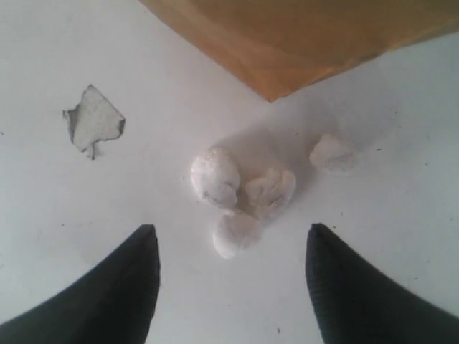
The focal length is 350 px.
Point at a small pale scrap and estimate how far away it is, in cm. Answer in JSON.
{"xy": [95, 122], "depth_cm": 13.6}
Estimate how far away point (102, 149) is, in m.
0.137
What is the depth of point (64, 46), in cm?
13.3
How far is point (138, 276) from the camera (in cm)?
9.6
